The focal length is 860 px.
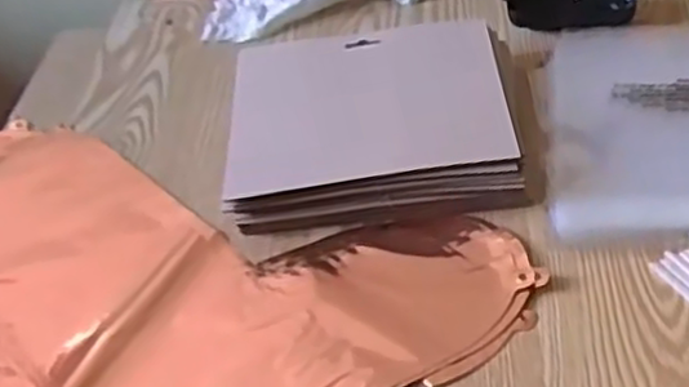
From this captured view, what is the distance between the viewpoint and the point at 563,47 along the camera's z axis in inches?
26.98

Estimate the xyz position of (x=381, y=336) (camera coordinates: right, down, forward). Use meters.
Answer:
(0.023, 0.083, 0.508)

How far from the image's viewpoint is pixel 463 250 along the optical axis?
54.2cm

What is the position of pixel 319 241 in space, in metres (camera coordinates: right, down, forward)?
(-0.014, 0.032, 0.581)

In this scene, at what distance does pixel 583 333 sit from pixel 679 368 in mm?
57

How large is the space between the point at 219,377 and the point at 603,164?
0.934 feet

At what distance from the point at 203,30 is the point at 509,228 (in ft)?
1.266

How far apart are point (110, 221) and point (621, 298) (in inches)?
14.28

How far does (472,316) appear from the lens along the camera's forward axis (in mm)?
504

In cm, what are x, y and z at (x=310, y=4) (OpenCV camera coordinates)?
(-2.8, -17.1, 78.4)

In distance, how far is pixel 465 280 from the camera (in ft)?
1.717

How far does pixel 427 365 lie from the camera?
1.601 feet

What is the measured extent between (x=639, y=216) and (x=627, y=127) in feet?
0.296

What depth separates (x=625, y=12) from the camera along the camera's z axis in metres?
0.703

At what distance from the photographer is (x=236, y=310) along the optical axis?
54.9 centimetres

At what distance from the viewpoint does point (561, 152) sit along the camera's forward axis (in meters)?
0.592

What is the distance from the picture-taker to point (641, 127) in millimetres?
595
